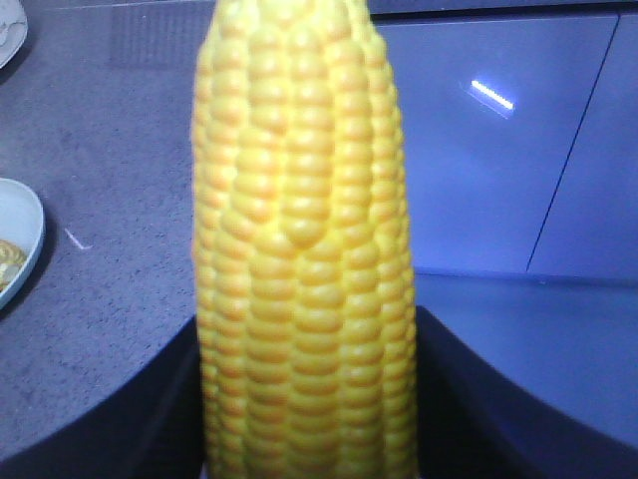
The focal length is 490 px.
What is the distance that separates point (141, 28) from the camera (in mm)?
730

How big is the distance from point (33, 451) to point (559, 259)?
1245 millimetres

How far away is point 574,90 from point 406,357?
83.8cm

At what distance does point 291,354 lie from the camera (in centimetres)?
8.9

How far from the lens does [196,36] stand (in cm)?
69.1

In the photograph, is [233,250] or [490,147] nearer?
[233,250]

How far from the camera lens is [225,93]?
0.089 metres

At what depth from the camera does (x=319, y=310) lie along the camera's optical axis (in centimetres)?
8.8

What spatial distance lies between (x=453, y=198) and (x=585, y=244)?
32.0 centimetres

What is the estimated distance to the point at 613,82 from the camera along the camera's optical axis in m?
0.761

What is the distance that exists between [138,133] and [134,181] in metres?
0.080

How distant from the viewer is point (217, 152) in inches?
3.56

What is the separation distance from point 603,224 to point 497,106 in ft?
1.293

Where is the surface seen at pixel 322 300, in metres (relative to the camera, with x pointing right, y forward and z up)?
(0.003, 0.088, -0.014)

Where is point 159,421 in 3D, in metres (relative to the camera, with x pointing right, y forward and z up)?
(-0.021, 0.073, -0.030)

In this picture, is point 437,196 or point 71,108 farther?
point 437,196

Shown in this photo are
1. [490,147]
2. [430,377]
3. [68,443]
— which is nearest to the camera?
[68,443]

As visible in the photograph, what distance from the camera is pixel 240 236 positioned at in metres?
0.089

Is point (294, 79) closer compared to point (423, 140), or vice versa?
point (294, 79)

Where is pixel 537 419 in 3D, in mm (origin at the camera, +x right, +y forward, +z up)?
(34, 71, -29)

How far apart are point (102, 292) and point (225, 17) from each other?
0.386 metres

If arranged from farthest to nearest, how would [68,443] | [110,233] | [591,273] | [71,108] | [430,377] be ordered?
[591,273]
[71,108]
[110,233]
[430,377]
[68,443]

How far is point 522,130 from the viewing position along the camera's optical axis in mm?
865
